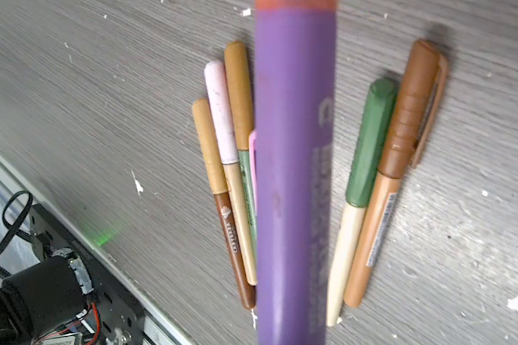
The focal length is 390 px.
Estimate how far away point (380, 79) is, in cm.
18.3
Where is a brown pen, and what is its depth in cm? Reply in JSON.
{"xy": [426, 69], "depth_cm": 16.3}
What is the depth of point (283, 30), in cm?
6.4
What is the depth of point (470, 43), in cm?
16.2
